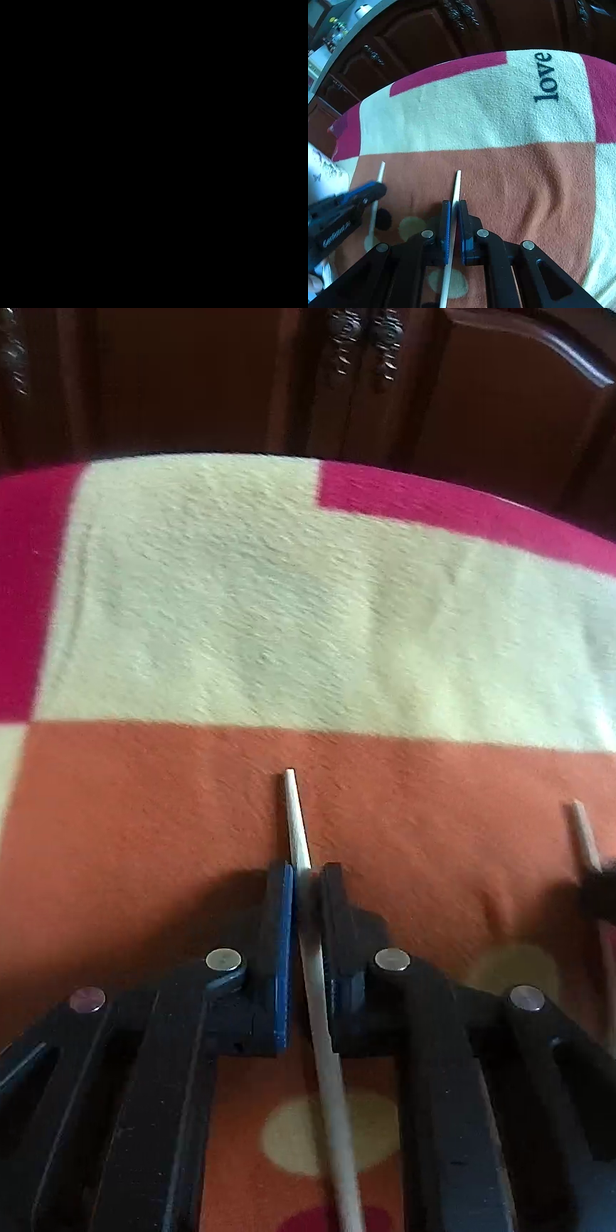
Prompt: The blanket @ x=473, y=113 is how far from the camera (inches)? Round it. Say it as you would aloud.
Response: six inches

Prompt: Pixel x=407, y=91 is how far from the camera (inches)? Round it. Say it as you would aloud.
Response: seven inches

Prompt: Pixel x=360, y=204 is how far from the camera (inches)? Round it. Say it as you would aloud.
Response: five inches

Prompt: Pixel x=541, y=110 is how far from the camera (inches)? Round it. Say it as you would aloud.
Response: five inches

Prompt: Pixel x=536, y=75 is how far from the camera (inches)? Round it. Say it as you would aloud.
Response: four inches

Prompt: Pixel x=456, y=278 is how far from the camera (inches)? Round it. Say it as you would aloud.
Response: four inches

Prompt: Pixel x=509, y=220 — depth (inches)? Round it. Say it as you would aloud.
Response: four inches

